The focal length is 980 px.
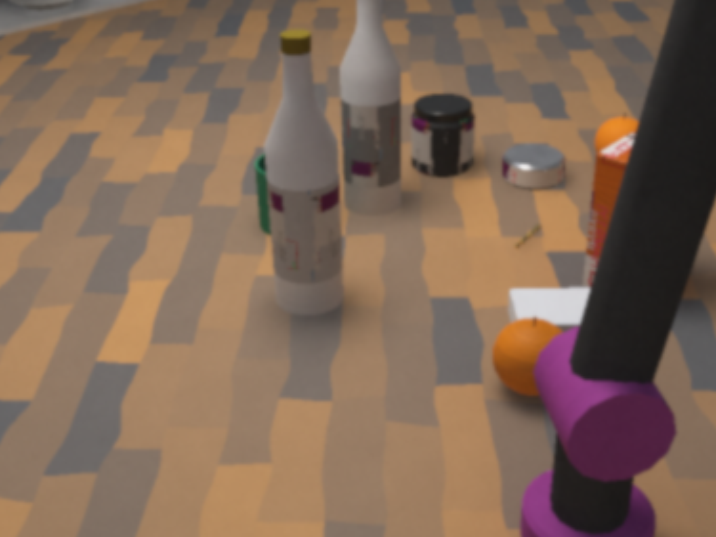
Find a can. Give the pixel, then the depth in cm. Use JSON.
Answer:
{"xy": [533, 167], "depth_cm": 130.0}

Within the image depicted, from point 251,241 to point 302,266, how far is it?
0.196 meters

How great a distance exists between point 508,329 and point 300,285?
241 mm

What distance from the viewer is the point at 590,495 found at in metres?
0.715

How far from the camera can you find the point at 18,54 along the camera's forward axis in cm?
189.5

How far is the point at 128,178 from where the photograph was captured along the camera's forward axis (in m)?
1.380

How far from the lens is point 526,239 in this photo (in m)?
1.192

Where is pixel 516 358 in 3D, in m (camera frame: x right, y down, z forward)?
(0.145, 0.082, 0.898)

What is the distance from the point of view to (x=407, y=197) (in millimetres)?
1306

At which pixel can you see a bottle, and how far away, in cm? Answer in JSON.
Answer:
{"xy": [304, 190], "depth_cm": 98.6}

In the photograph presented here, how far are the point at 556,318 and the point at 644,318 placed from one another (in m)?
0.357

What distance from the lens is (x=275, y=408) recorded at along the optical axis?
3.035 feet

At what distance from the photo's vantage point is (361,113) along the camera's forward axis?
119.4 centimetres

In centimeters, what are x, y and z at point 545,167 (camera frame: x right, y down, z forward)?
(24.9, -13.5, 130.0)

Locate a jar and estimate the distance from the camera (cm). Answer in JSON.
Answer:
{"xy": [442, 134], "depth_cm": 132.0}

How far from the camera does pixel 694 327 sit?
102.6 cm
